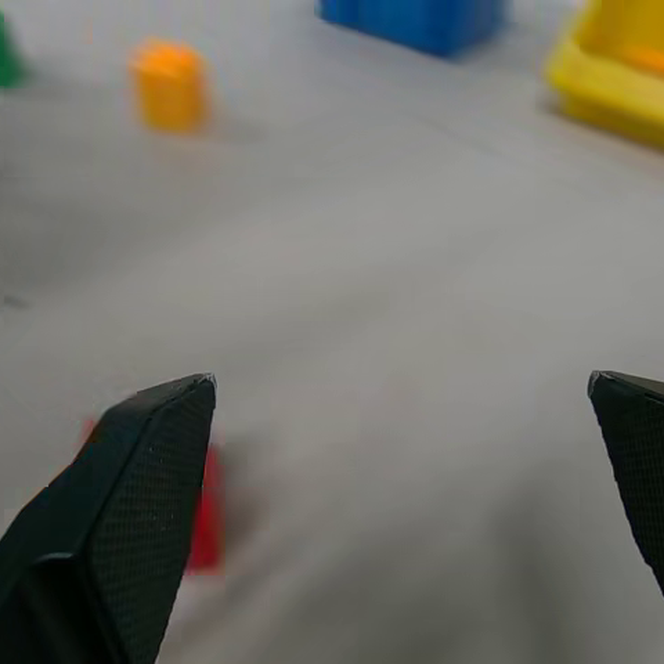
Estimate the orange cube located at x=172, y=83's real width, not how big it looks in the image.
=> ~1.7 inches
Give me the range from the camera to the orange cube located at x=172, y=83.
=> ~12.2 inches
